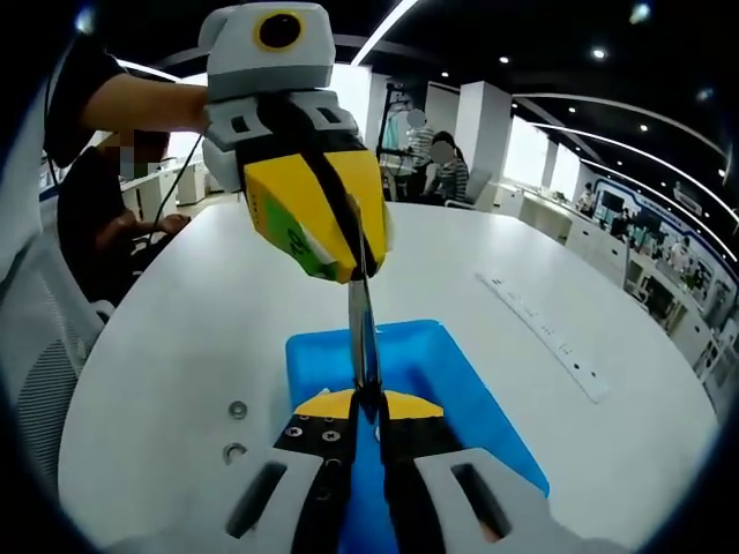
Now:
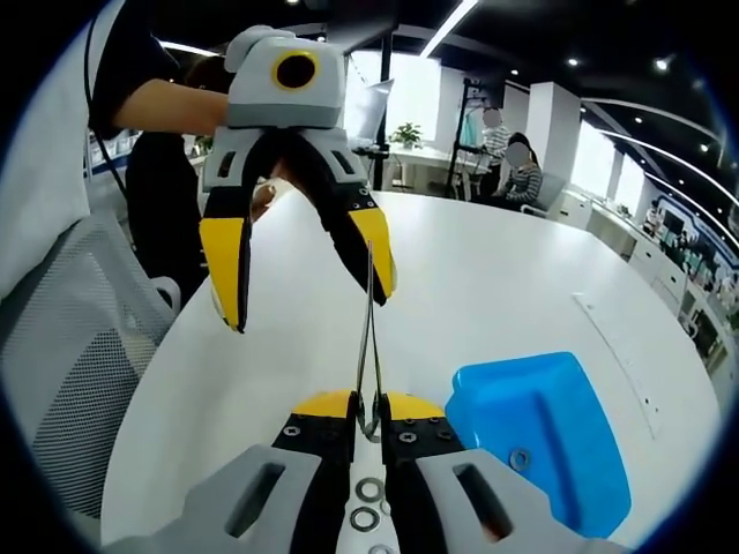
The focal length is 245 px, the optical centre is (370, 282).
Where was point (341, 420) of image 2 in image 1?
on the gripper
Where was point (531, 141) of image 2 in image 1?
[457, 139]
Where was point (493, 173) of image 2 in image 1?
[419, 173]
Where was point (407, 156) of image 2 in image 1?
hidden
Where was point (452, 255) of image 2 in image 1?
hidden
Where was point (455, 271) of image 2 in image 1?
hidden
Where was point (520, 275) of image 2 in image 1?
[413, 259]
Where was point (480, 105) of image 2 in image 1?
[403, 108]
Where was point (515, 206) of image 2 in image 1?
[440, 201]
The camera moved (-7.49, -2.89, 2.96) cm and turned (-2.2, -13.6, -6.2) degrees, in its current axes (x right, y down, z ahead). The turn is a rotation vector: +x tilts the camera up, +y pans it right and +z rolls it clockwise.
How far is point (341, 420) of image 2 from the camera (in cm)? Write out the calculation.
Match in image 1: it moves with the camera, so can't triangulate
Estimated depth ≈ 7.8 cm
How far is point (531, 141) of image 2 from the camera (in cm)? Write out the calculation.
Match in image 1: (457, 139)
Lens distortion: too large to triangulate
Estimated depth ≈ 293.7 cm
